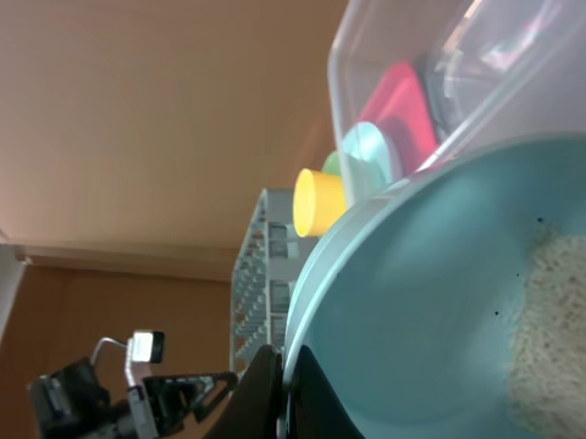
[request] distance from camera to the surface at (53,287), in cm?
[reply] About 116.4 centimetres from the camera.
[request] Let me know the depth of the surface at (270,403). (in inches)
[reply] Close to 2.7 inches.
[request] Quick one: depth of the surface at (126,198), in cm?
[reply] Looks like 95.6 centimetres.
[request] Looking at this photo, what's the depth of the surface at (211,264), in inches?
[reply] About 49.3 inches.
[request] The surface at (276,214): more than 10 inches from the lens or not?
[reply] yes
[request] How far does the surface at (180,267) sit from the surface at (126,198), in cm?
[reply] About 34.7 centimetres, straight-line.
